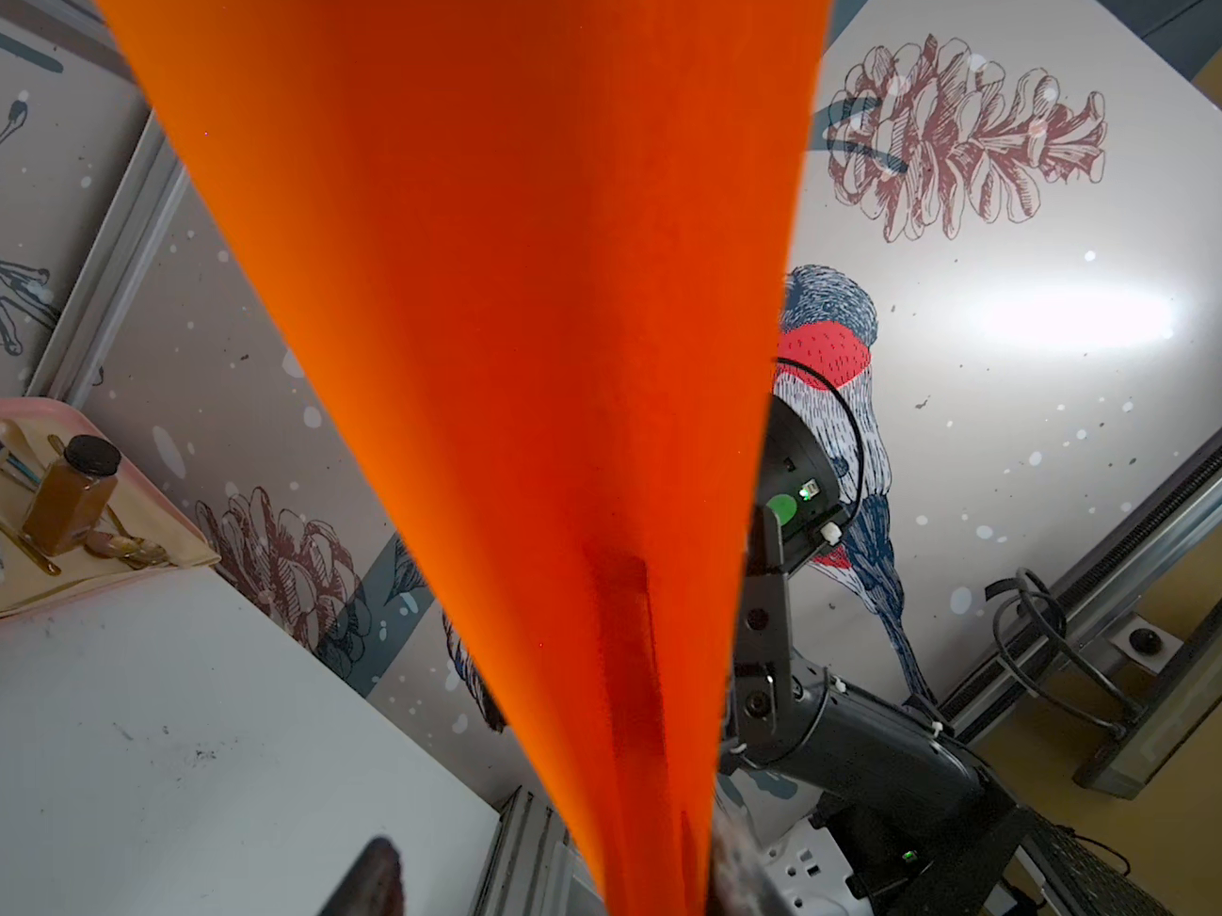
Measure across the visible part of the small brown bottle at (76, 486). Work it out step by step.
True size ≈ 11.5 cm
Opposite edges: (45, 552), (100, 438)
Size in pixels = √((100 - 45)² + (552 - 438)²) = 127 px
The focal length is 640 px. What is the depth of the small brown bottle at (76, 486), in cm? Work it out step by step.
Depth = focal length × true size / size in pixels = 640 × 11.5 / 127 = 58.0 cm
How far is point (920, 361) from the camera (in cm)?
63.0
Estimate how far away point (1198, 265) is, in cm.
57.3
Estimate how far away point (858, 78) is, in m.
0.589
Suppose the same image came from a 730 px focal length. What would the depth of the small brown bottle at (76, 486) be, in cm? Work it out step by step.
Depth = focal length × true size / size in pixels = 730 × 11.5 / 127 = 66.1 cm
